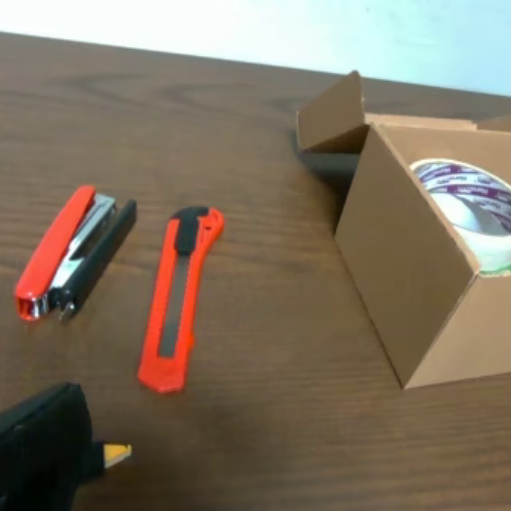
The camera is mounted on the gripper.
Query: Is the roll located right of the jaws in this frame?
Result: yes
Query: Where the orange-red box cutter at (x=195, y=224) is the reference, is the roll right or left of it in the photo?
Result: right
